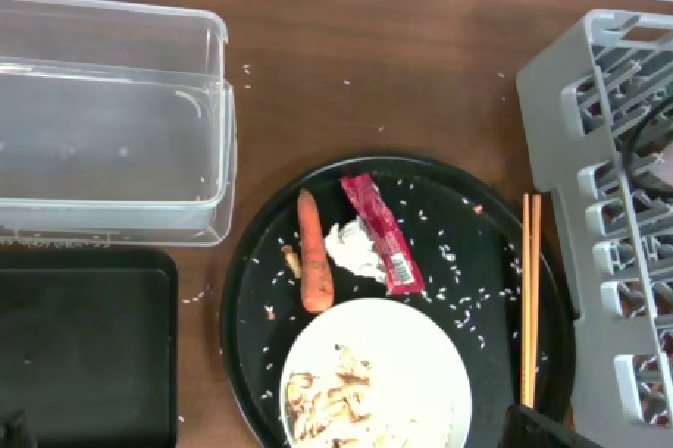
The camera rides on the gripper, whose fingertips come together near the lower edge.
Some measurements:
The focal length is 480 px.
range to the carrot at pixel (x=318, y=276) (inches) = 17.9
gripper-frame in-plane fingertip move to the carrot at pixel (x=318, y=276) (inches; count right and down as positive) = [1.7, 5.5]
